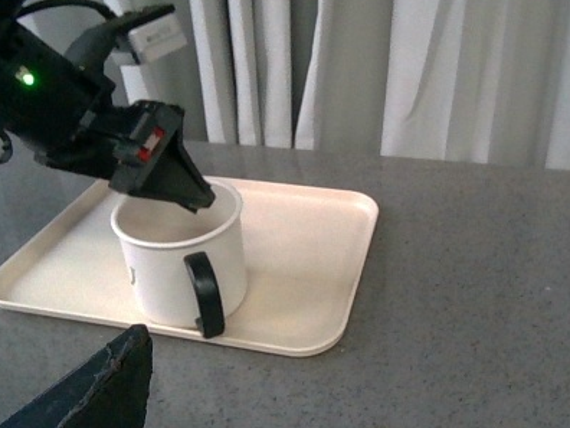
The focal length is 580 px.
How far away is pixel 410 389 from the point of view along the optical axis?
14.96 inches

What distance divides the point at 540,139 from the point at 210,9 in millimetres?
393

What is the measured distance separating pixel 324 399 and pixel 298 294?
4.27 inches

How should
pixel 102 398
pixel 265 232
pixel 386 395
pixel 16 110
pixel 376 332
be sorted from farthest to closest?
pixel 265 232 > pixel 376 332 > pixel 386 395 > pixel 16 110 > pixel 102 398

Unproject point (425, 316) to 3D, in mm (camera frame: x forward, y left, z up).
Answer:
(438, -109, -80)

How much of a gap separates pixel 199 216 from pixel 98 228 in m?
0.15

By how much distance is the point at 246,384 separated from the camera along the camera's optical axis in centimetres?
39.6

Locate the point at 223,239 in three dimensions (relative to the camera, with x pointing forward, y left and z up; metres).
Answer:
(0.415, 0.043, -0.019)

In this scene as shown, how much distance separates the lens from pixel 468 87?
0.59m

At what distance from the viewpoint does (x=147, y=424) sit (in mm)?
375

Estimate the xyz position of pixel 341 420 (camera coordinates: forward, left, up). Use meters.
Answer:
(0.365, -0.037, -0.132)

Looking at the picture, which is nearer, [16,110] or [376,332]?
[16,110]

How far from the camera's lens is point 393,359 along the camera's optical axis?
404 mm

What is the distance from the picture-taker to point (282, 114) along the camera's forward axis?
26.83 inches

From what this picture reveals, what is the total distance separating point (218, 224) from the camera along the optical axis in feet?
1.51

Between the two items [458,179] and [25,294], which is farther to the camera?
[458,179]

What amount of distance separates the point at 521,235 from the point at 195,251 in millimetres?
308

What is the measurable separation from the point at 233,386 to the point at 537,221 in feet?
1.10

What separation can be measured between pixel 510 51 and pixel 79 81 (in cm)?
41.8

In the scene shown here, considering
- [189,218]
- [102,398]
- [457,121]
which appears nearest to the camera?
[102,398]

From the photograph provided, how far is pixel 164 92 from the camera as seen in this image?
732 mm

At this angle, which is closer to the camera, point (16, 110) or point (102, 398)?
point (102, 398)

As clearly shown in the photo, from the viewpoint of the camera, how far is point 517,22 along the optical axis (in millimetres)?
550
